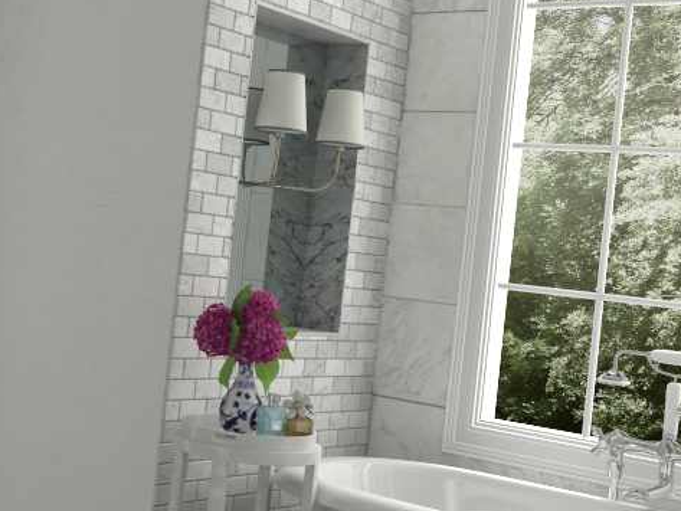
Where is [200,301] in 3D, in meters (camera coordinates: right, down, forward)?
(-0.45, 0.15, 4.11)

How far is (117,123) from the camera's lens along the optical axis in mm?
4213

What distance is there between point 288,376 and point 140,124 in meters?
1.06

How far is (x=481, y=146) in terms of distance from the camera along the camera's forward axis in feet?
15.8

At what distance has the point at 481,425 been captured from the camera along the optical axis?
4.74 m

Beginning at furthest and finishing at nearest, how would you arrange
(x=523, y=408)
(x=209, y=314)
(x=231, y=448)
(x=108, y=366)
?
1. (x=523, y=408)
2. (x=108, y=366)
3. (x=209, y=314)
4. (x=231, y=448)

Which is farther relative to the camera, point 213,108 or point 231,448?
point 213,108

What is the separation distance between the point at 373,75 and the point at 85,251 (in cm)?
132

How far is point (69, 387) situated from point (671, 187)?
21.2ft

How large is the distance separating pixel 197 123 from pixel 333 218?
956mm

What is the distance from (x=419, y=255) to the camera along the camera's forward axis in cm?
494

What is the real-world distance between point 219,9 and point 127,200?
2.28 feet

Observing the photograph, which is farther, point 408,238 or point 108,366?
point 408,238

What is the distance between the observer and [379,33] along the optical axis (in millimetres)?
4843

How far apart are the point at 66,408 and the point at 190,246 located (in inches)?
28.9

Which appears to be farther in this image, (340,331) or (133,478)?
(340,331)

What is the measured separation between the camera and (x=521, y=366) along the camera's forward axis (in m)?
10.3

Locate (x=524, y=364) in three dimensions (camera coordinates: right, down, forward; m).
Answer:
(1.44, 0.86, 10.25)

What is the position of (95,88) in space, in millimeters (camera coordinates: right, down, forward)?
(-832, -568, 4278)

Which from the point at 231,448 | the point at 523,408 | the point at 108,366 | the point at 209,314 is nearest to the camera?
the point at 231,448

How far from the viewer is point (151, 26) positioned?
4153 millimetres

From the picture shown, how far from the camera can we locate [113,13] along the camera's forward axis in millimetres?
4256

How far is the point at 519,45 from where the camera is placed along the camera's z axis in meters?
4.76
